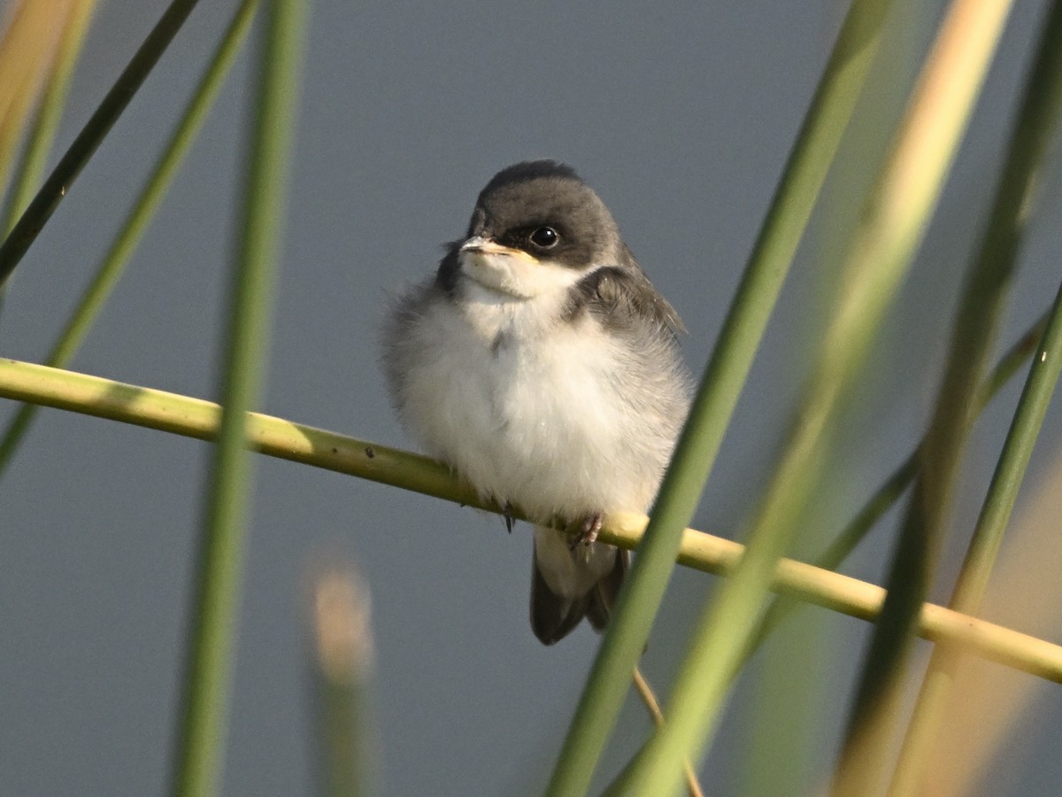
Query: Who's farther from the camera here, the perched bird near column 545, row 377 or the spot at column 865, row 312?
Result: the perched bird near column 545, row 377
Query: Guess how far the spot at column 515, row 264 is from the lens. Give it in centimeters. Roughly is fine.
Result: 45 centimetres
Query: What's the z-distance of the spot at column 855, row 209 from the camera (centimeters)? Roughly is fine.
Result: 27 centimetres
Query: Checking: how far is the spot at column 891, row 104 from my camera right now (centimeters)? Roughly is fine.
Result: 27 centimetres
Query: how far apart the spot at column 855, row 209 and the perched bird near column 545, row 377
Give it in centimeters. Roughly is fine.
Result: 17 centimetres
